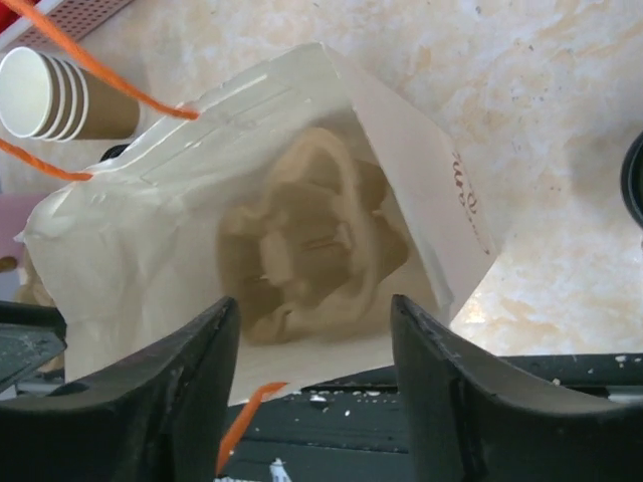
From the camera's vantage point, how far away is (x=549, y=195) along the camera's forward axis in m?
0.358

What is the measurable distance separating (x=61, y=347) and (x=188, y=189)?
0.103 meters

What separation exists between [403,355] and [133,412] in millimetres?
82

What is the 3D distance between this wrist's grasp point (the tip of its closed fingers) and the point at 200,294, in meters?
0.130

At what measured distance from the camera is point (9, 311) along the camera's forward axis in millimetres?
221

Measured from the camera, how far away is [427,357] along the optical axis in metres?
0.099

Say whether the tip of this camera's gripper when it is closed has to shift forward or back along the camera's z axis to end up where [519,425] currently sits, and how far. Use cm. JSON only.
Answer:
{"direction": "back", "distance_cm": 9.6}

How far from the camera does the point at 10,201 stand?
57.0cm

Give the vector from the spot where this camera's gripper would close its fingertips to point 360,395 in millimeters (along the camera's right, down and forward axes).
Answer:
(42, 139, 301)

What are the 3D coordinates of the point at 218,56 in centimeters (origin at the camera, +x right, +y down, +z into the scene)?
(-11.5, -20.6, 48.7)

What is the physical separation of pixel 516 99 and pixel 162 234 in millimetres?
301

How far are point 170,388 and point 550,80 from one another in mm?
379

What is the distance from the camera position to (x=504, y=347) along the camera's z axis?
1.263 ft

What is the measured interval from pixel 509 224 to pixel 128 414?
0.367m

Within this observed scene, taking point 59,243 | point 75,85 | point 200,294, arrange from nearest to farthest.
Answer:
point 59,243 < point 200,294 < point 75,85

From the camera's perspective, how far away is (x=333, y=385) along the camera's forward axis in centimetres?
46.6

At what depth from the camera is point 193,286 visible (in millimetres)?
258

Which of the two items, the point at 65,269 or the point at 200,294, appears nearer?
the point at 65,269

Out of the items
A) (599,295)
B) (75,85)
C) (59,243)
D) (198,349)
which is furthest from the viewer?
(75,85)

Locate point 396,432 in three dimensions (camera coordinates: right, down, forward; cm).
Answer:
(7.6, 19.3, 43.5)

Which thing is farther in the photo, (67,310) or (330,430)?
(330,430)

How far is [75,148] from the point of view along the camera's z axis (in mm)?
603

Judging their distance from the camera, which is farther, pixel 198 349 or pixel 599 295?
pixel 599 295

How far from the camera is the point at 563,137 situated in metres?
0.349

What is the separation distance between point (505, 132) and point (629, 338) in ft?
0.643

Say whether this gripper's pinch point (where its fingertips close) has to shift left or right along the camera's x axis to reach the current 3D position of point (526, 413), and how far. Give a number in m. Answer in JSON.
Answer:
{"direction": "right", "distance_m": 0.028}

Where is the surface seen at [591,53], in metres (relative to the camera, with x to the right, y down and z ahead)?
(0.212, -0.147, 0.336)
